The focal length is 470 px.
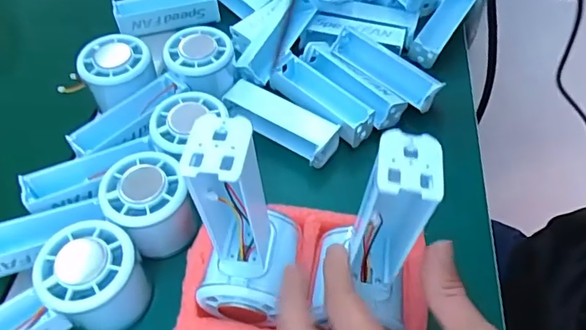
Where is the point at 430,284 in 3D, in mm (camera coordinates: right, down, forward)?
(66, 57, 226)

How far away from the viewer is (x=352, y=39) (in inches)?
16.85

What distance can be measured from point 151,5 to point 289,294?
0.346 m

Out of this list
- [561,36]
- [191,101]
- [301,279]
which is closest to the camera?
[301,279]

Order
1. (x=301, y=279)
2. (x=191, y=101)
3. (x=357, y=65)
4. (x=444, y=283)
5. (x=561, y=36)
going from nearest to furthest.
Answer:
1. (x=444, y=283)
2. (x=301, y=279)
3. (x=191, y=101)
4. (x=357, y=65)
5. (x=561, y=36)

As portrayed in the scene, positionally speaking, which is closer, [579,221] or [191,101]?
[191,101]

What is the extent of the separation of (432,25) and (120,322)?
0.359 meters

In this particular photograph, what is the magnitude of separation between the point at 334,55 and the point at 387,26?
74 millimetres

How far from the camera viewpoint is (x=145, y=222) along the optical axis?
0.293 m

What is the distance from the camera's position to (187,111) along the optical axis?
13.69 inches

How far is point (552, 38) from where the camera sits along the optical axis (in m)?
0.496

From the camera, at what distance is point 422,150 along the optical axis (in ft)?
0.633

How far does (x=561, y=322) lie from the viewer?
0.365m

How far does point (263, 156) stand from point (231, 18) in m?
0.183

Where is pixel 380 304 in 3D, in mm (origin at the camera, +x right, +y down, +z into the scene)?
(47, 74, 250)

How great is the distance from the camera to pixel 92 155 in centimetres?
34.3

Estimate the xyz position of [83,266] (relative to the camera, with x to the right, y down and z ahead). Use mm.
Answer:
(-122, 59, 273)

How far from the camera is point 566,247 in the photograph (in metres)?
0.404

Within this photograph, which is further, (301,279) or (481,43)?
(481,43)

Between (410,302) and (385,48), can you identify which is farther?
(385,48)

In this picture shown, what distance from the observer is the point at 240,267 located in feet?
0.857

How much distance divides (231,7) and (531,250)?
15.13 inches

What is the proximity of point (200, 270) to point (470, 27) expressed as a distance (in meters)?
0.372
